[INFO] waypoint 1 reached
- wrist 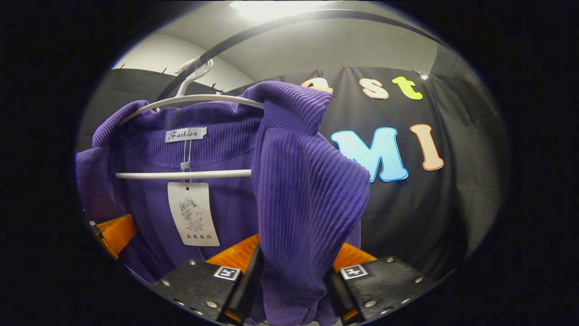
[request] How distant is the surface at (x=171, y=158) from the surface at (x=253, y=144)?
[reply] 99 mm.
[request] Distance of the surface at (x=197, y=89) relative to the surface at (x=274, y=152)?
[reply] 1394 mm.
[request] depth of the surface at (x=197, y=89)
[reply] 924 mm.
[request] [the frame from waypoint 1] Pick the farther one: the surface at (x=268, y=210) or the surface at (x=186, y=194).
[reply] The surface at (x=186, y=194).
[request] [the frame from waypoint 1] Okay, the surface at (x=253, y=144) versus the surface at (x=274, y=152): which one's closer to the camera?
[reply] The surface at (x=274, y=152).
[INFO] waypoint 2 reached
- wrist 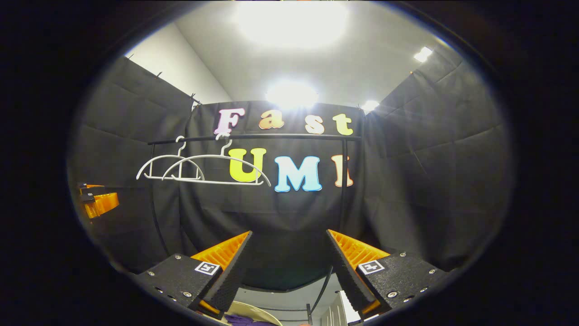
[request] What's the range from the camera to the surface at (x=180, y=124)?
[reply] 1084 mm.
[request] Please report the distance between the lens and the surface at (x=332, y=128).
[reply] 1246 mm.
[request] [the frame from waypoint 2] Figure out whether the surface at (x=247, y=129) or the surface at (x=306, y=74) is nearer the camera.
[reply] The surface at (x=247, y=129).
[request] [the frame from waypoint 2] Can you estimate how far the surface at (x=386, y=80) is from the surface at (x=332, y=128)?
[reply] 1996 mm.
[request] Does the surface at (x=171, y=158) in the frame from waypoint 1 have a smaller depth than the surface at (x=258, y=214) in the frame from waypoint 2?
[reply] Yep.
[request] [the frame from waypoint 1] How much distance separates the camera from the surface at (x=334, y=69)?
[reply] 837 mm.
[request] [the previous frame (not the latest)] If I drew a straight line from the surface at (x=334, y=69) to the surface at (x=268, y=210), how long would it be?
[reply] 1201 mm.
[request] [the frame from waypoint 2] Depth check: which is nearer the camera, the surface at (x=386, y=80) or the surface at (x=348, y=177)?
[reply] The surface at (x=348, y=177).
